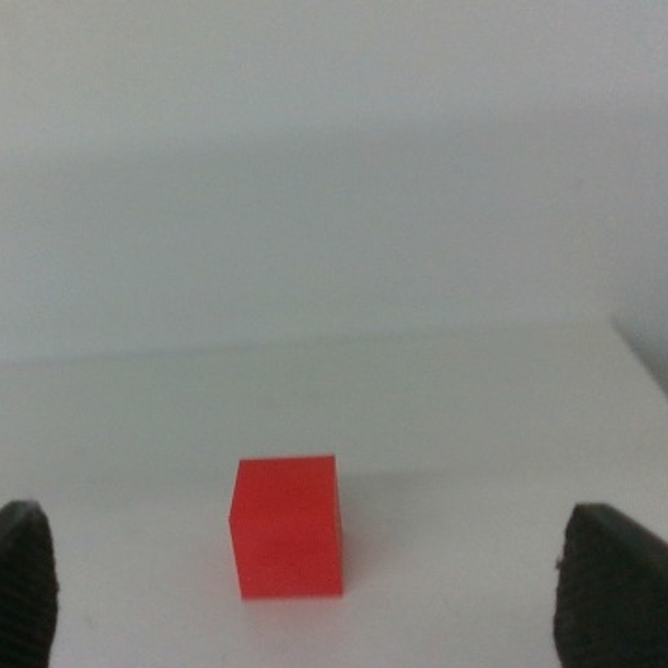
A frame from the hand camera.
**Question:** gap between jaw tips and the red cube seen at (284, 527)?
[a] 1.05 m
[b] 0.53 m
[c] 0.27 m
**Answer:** [c] 0.27 m

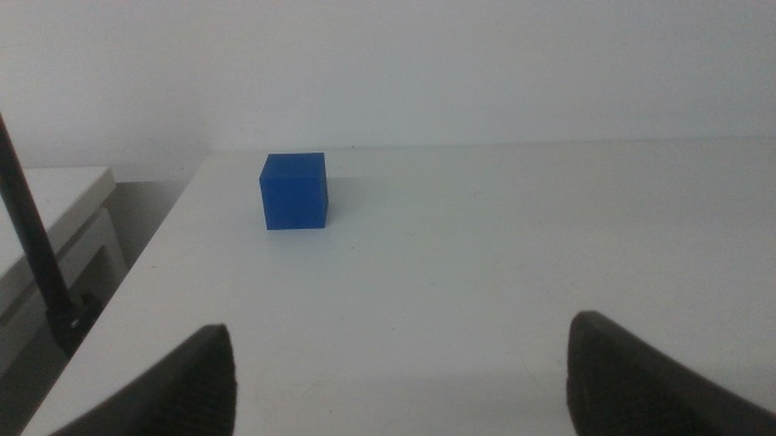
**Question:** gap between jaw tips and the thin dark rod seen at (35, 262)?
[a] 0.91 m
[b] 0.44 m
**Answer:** [b] 0.44 m

